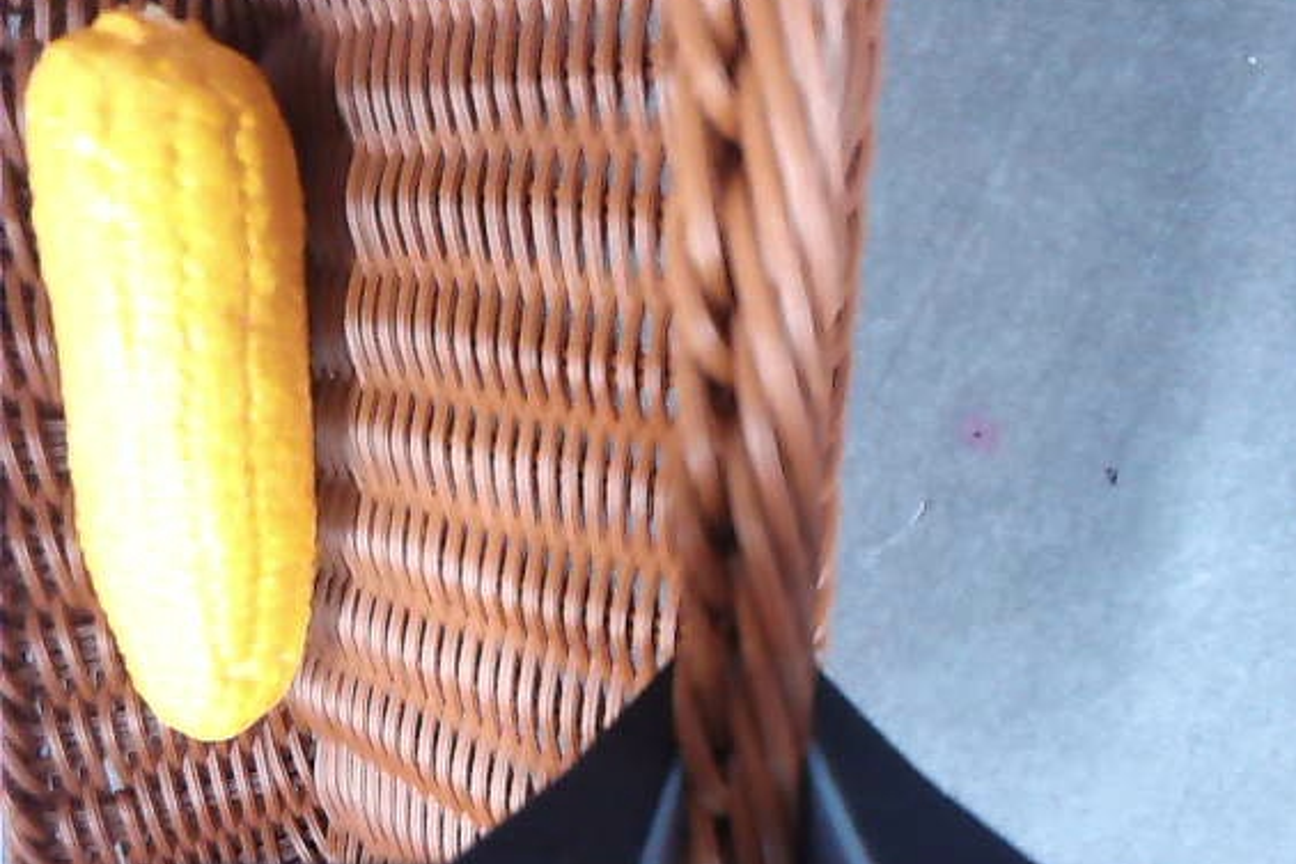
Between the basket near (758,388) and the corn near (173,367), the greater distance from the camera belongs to the corn.
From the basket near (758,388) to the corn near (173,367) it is 13.9 centimetres.
